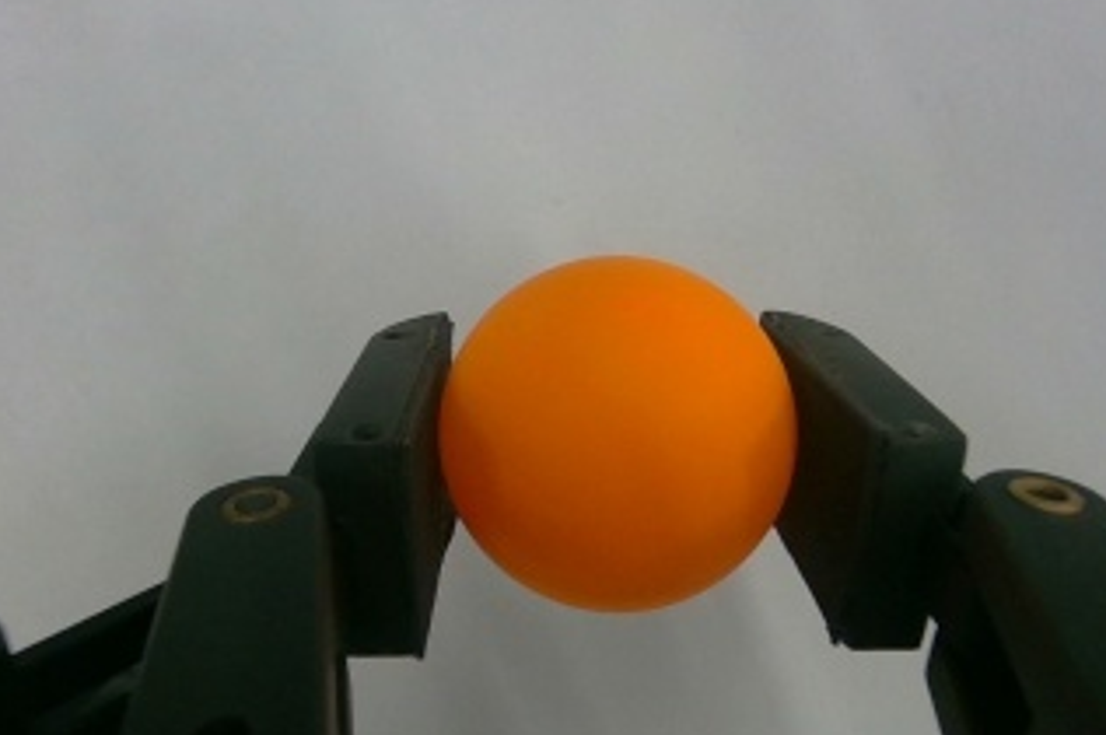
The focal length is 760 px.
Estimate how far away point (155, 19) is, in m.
0.166
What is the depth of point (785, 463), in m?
0.089
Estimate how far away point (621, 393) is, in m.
0.083
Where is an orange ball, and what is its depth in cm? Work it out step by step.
Location: (617, 411)
Edges: (562, 266), (674, 601)
Size in pixels = √((674 - 562)² + (601 - 266)²) = 353 px
True size ≈ 4.2 cm
Depth = focal length · true size / size in pixels = 760 · 4.2 / 353 = 9.0 cm
